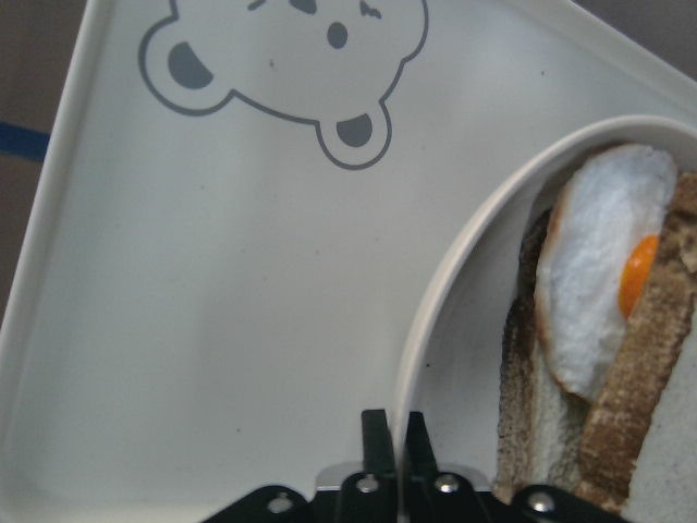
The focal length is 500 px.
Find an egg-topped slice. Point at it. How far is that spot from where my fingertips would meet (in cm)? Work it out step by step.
Where the fingertips would meet: pixel (390, 444), depth ≈ 16.0 cm
Egg-topped slice: pixel (608, 213), depth ≈ 16.7 cm
Forward = object depth - fingertip depth = 16.7 - 16.0 = 0.7 cm
Right of the fingertips ≈ 7.3 cm
Down from the fingertips ≈ -7.4 cm
Total distance = √(forward² + right² + down²) = √(0.7² + 7.3² + (-7.4)²) = 10.4 cm
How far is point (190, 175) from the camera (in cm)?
17.9
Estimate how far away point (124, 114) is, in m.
0.17
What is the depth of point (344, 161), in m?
0.20
